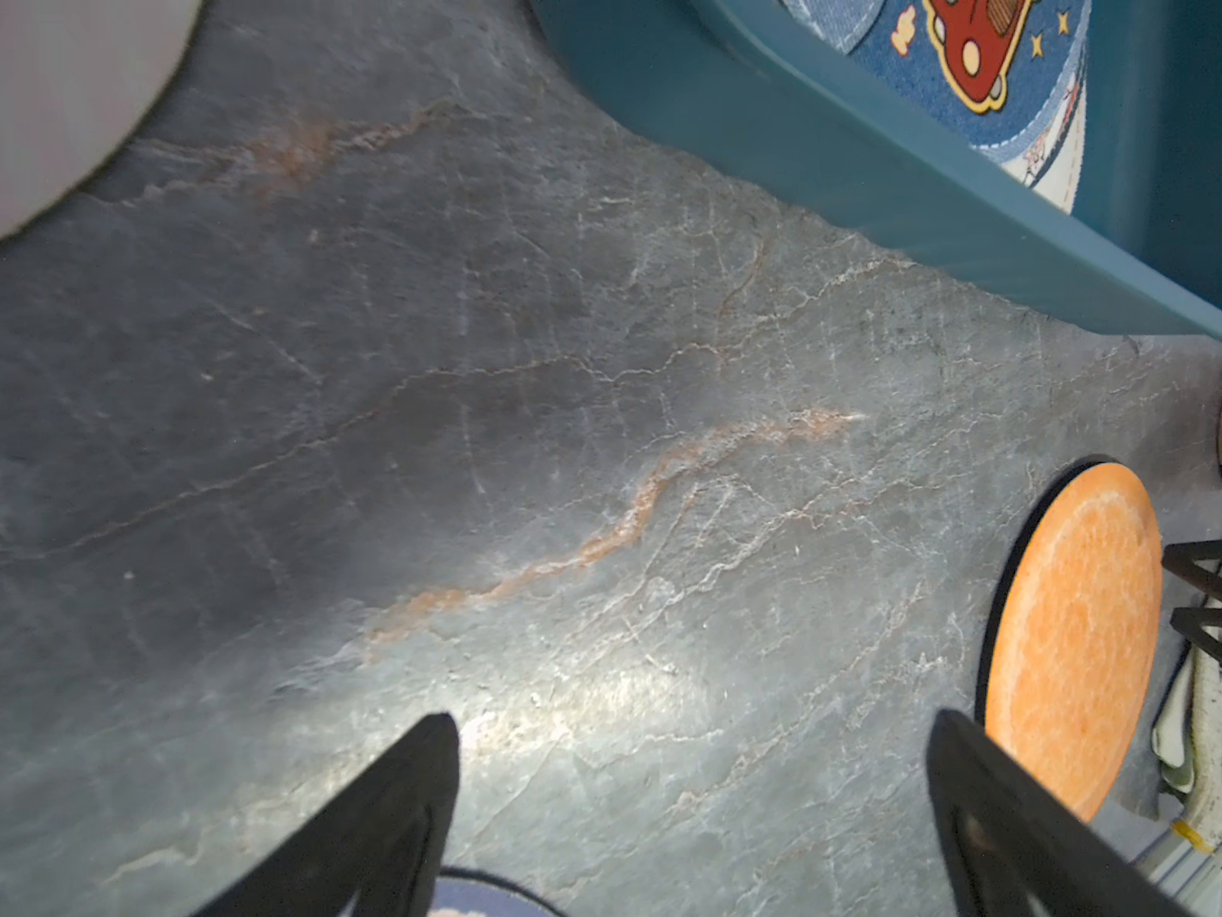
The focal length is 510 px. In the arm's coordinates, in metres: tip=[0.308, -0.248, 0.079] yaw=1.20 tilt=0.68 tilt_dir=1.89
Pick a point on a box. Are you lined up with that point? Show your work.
Box: at (813, 159)
Where the gripper would land, going straight down: (563, 629)
Offset right in the image ~ 0.047 m
Offset up in the image ~ 0.114 m
Image right, in the arm's axes = (cos(yaw), sin(yaw)) = (cos(1.20), sin(1.20)) = (0.362, 0.932)
Image up, in the arm's axes = (-sin(yaw), cos(yaw)) = (-0.932, 0.362)
Move = offset right * image right + offset up * image up = 0.047 * (0.362, 0.932) + 0.114 * (-0.932, 0.362) = (-0.089, 0.085) m
Target = tip + move = (0.308, -0.248) + (-0.089, 0.085) = (0.219, -0.163) m
Length of the move = sqrt((-0.089)**2 + 0.085**2) = 0.123 m
Lined up (within 0.02 m)? 0.123 >= 0.02, so no
